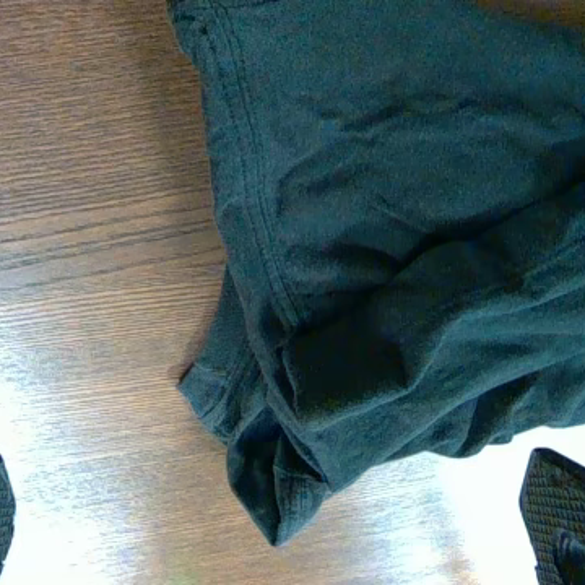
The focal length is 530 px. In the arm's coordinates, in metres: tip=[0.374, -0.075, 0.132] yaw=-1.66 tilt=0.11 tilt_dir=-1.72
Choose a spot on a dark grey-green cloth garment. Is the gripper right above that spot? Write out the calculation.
Dark grey-green cloth garment: pixel (509, 265)
Where the gripper would land: (235, 244)
Gap right in the image ≈ 0.101 m
Gap up in the image ≈ -0.004 m
Image right, in the arm's axes = (cos(yaw), sin(yaw)) = (cos(-1.66), sin(-1.66)) = (-0.089, -0.996)
Image up, in the arm's axes = (-sin(yaw), cos(yaw)) = (0.996, -0.089)
Move = gap right × image right + gap up × image up = 0.101 × (-0.089, -0.996) + (-0.004) × (0.996, -0.089) = (-0.013, -0.100) m
New position = tip + move = (0.374, -0.075) + (-0.013, -0.100) = (0.361, -0.175) m
Distance to move = √((-0.013)² + (-0.100)²) = 0.101 m
Lined up (within 0.02 m)? 0.101 ≥ 0.02, so no
